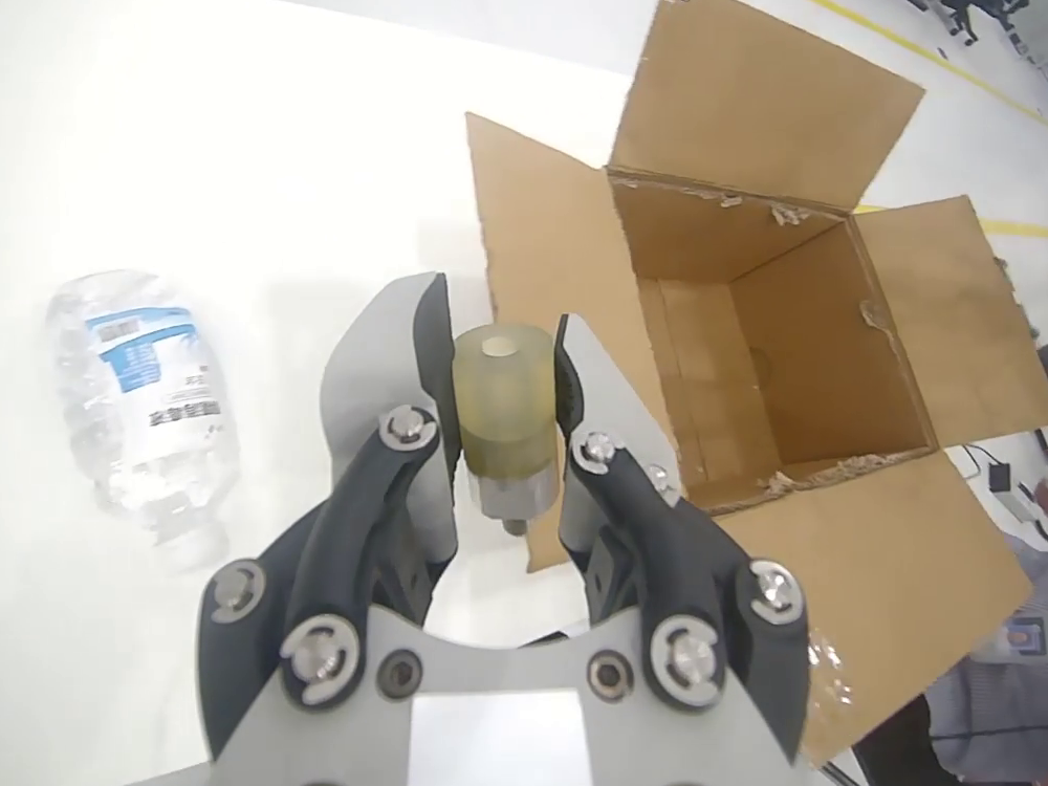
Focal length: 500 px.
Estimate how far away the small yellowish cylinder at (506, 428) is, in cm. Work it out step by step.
Physical size ≈ 2.2 cm
Edges: (460, 430), (556, 426)
Apparent size = √((556 - 460)² + (430 - 426)²) = 96 px
Depth = focal length · physical size / apparent size = 500 · 2.2 / 96 = 11.5 cm
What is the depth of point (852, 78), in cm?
37.7
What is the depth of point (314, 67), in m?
0.461
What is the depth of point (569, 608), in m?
0.396
